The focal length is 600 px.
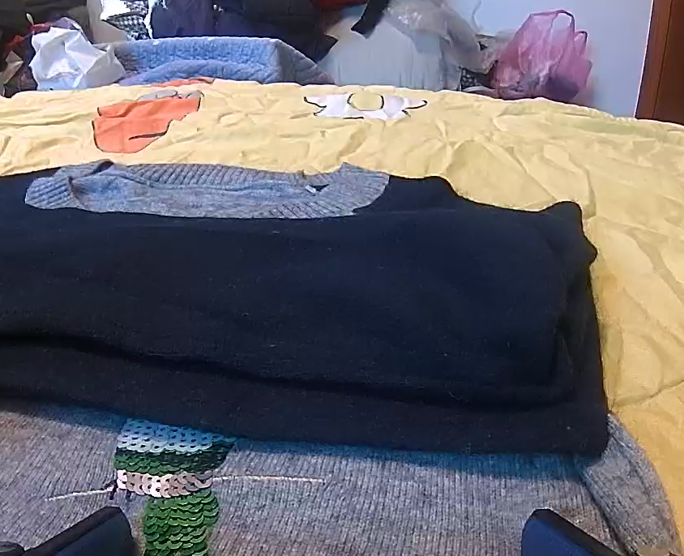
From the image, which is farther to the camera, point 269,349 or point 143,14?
point 143,14

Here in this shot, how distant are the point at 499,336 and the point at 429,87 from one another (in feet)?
5.294

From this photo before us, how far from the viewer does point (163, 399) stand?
170mm

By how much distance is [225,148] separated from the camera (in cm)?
40.2

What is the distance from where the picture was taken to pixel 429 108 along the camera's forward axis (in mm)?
498

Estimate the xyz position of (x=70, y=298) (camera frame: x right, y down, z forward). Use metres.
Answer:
(-0.097, 0.005, 0.200)

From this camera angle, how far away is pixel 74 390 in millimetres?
171

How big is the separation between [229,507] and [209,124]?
0.359 m

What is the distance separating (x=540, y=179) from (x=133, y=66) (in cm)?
67.2

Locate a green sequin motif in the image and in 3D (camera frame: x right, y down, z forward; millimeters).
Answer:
(173, 514), at (-42, 58, 138)

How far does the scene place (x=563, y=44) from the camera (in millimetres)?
1689

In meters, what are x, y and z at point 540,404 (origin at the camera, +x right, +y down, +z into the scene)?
(0.057, 0.035, 0.163)

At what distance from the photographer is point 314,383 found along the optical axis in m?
0.174

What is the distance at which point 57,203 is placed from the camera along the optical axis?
1.041ft

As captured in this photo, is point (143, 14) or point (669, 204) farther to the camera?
point (143, 14)

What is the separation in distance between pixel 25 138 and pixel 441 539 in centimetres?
42.8

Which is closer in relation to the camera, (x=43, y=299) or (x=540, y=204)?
(x=43, y=299)

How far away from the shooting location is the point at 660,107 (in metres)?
1.902
